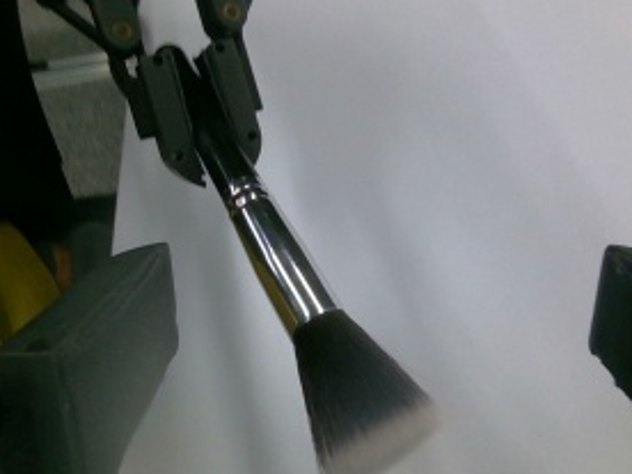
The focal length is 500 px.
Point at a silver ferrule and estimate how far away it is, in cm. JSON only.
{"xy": [294, 285], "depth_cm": 11.3}
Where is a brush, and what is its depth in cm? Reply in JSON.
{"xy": [369, 411], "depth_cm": 9.1}
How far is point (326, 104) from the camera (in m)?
0.269
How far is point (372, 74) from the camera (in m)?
0.281
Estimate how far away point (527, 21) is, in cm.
30.2
